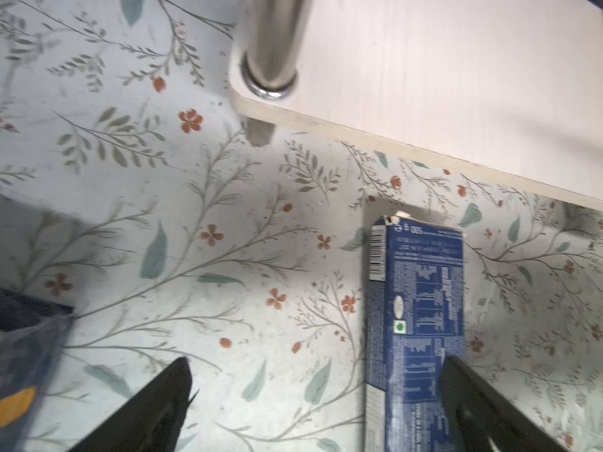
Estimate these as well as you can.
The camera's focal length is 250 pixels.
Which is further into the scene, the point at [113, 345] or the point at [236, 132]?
point at [236, 132]
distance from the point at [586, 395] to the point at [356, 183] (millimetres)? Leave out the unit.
328
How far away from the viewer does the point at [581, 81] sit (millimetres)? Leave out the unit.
214
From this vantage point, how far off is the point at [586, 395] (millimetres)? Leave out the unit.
252
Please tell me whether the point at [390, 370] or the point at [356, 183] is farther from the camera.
point at [356, 183]
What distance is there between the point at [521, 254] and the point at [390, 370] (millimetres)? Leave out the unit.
204
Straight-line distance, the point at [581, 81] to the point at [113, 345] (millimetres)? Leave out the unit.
415
